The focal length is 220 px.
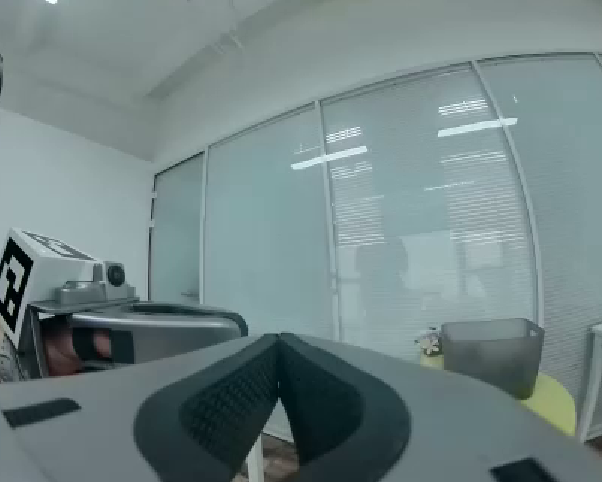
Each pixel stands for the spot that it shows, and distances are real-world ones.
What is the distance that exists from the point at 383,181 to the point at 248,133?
1.154m

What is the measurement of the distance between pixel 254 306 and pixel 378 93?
1.689 m

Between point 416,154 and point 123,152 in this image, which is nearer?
point 416,154

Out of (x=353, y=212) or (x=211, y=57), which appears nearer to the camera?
(x=353, y=212)

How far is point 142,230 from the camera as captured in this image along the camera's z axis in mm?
2141

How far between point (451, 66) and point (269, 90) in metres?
1.392

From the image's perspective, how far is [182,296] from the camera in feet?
6.131

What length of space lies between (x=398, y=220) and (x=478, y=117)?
796mm

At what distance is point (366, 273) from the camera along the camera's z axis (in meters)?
1.271

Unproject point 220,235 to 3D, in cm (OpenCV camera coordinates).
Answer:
(-64.4, -4.2, 173.4)

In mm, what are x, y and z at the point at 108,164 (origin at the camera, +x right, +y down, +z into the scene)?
(-1986, -764, 1776)

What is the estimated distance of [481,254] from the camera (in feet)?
3.354

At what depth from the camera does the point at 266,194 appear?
5.182 ft

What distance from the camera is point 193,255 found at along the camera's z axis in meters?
1.852

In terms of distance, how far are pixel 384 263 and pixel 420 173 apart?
54.4cm

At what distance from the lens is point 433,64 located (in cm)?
112.0

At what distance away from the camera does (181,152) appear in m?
2.064

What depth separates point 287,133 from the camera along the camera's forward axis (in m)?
1.554

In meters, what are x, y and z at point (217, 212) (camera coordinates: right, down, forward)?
(-0.689, -0.230, 1.769)

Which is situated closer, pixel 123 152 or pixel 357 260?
pixel 357 260

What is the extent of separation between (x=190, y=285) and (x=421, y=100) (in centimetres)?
224.2
